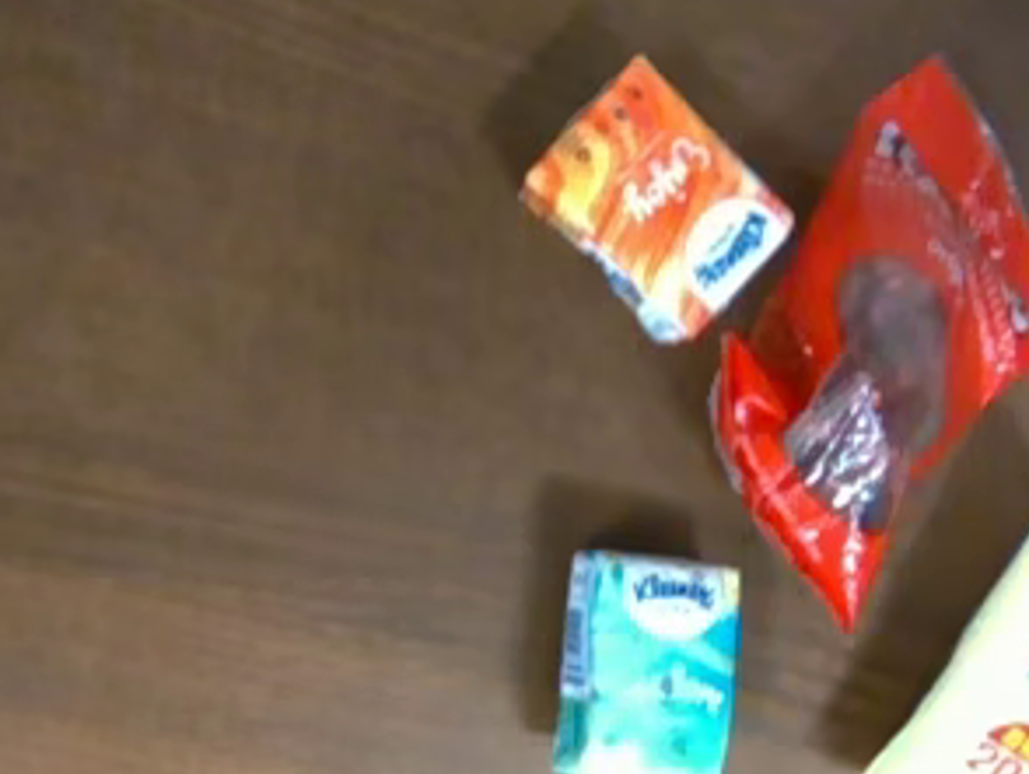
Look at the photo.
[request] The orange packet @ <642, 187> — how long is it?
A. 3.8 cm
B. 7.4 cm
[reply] B
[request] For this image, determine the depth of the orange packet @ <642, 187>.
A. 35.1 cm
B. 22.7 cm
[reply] A
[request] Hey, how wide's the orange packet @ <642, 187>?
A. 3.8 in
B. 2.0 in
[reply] B
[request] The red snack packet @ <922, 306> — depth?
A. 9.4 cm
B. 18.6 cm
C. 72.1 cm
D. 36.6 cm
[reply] D
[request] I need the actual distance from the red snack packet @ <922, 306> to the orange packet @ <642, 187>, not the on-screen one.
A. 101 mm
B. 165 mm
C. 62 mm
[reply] A
